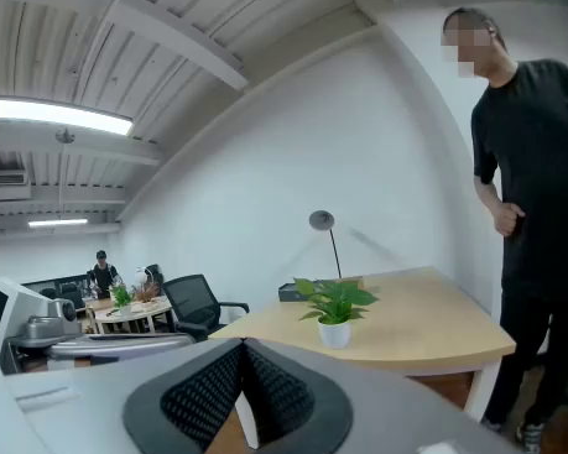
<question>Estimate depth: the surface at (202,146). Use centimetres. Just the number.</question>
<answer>191.1</answer>
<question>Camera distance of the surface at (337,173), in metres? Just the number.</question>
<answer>1.331</answer>
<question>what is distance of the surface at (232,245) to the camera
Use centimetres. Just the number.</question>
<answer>172.2</answer>
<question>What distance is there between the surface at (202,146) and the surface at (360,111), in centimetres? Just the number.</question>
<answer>159.1</answer>
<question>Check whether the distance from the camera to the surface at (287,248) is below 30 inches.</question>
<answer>No.</answer>
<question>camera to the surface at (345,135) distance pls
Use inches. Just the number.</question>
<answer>51.2</answer>
